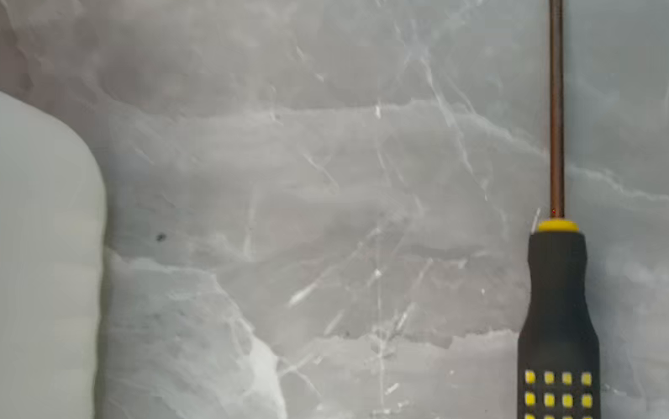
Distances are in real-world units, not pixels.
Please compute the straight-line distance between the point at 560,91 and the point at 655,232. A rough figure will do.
About 2 in, straight-line.
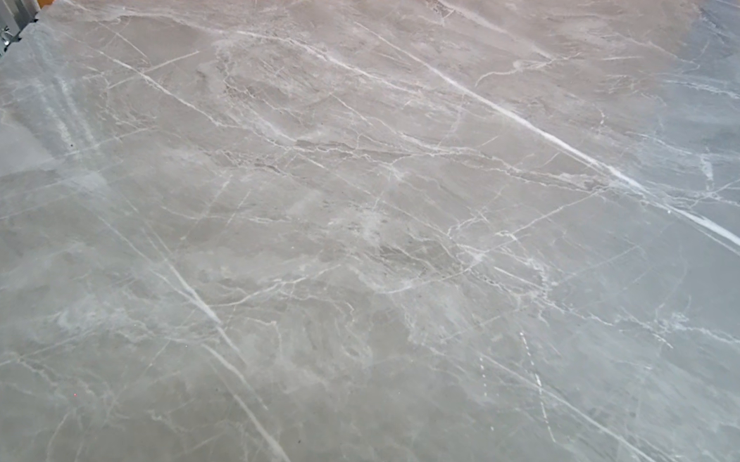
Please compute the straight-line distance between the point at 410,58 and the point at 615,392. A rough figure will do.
About 9 in, straight-line.
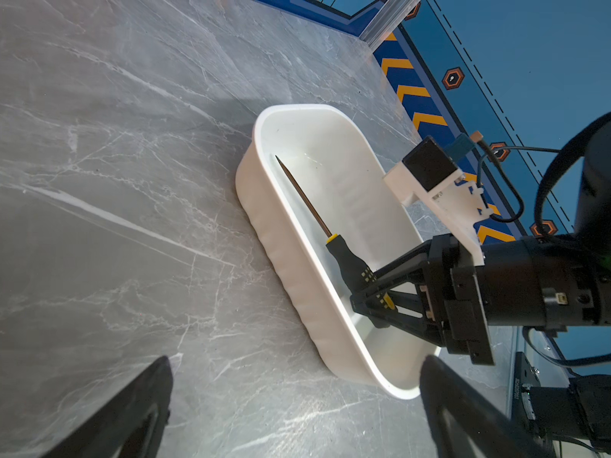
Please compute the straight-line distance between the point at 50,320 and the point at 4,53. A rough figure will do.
About 7 in, straight-line.
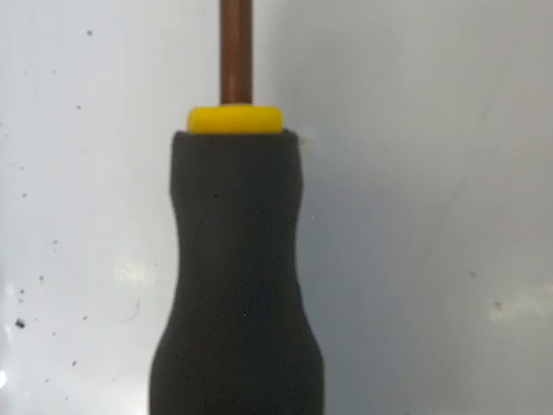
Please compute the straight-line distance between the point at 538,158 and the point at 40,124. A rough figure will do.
About 4 in, straight-line.
